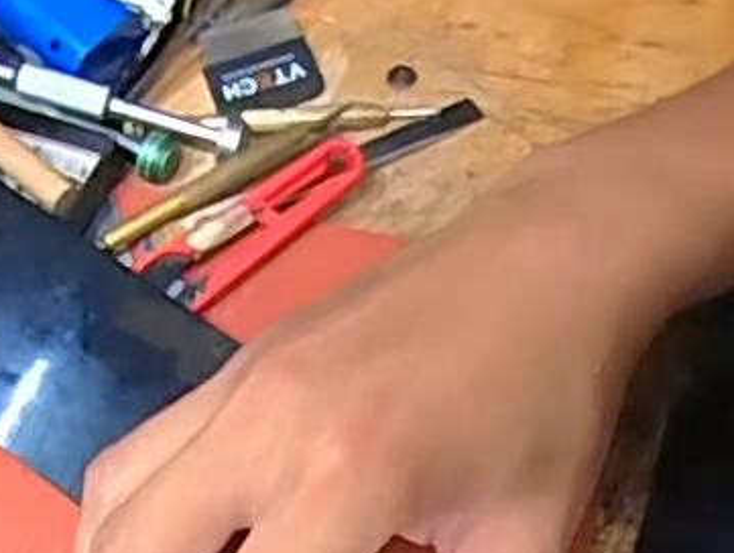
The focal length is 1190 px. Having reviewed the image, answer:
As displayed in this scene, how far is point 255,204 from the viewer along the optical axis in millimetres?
385

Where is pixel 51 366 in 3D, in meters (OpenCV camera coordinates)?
(-0.094, 0.027, 0.350)

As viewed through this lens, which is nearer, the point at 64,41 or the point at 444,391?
the point at 444,391

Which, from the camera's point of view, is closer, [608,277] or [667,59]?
[608,277]

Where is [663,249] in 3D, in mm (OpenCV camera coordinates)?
(69, -6, 281)

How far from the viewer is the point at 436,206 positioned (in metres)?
0.399

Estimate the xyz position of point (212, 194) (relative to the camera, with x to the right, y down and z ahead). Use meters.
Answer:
(-0.052, -0.027, 0.394)

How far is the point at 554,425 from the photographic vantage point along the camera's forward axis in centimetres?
26.3

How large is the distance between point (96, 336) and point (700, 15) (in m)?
0.247

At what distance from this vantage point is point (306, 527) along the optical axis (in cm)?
24.6

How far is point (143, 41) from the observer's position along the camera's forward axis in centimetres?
43.0

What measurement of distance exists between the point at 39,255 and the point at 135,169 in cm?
5.5

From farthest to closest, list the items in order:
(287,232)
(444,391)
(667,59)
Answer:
(667,59), (287,232), (444,391)

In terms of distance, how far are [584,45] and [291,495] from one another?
247 millimetres

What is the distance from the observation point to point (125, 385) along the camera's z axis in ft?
1.150

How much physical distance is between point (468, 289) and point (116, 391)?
0.128 m

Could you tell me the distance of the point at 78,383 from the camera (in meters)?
0.350

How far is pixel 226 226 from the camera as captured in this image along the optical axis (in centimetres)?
38.0

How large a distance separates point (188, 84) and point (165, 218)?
2.68 inches

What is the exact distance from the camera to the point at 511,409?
0.258 metres

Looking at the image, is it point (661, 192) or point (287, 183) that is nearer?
point (661, 192)

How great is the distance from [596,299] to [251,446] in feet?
0.279

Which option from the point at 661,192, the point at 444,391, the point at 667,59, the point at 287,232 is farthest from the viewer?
the point at 667,59
